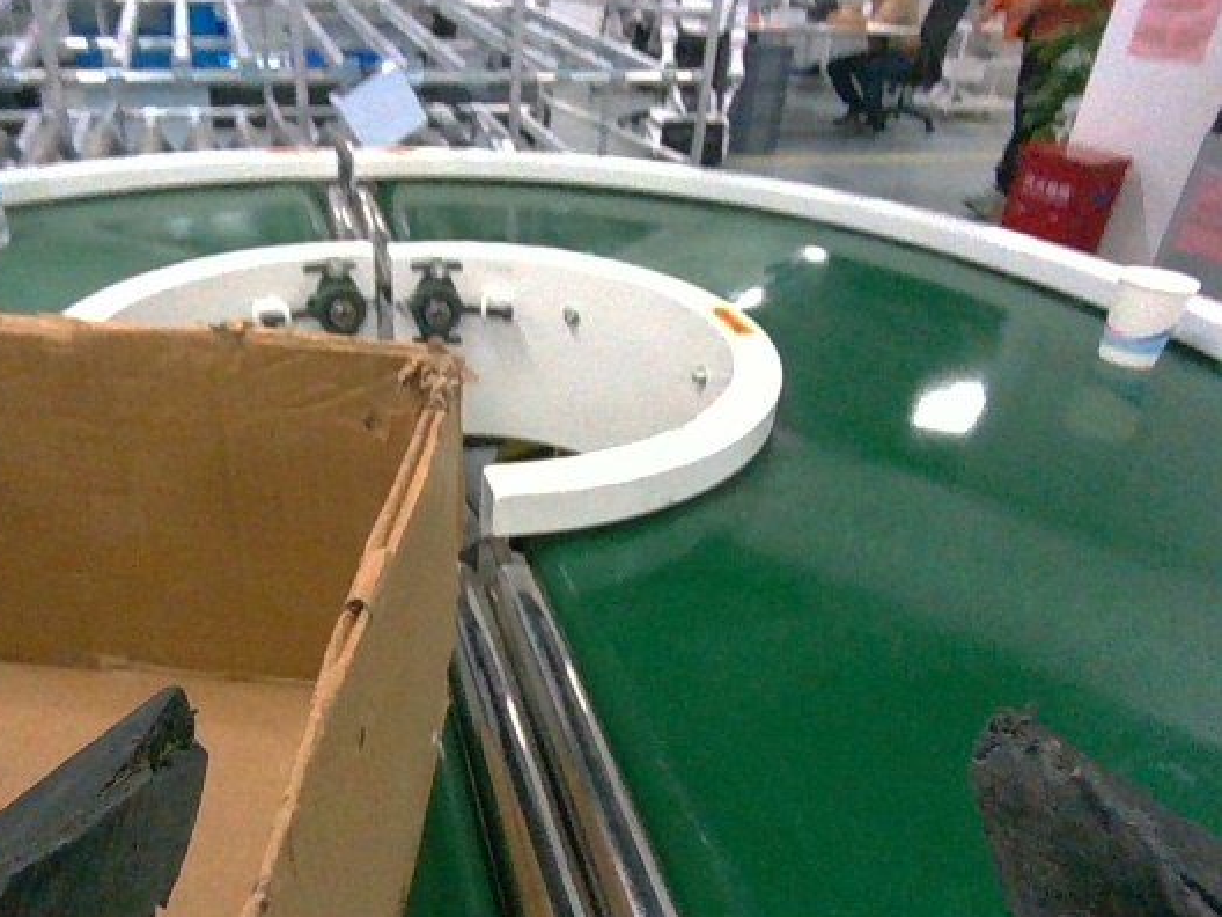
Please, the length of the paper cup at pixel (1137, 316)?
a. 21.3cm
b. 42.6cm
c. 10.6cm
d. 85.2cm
c
